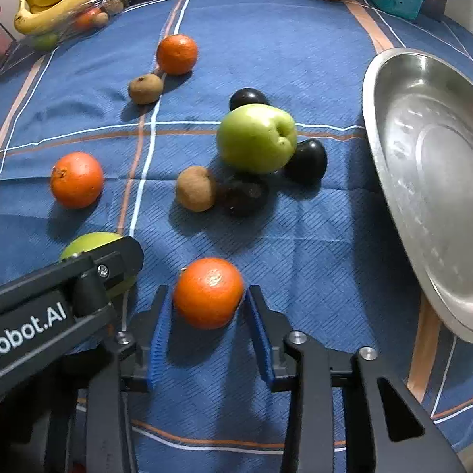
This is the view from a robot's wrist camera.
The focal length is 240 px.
Question: How wide is the orange tangerine, so I know how far to open the claw?
[A] 47mm [B] 110mm [C] 31mm [D] 72mm
Answer: [C] 31mm

Question: The steel plate — depth?
[A] 128mm [B] 59mm
Answer: [A] 128mm

Question: Could you estimate how far the orange tangerine is from the camera?
[A] 48mm [B] 105mm
Answer: [B] 105mm

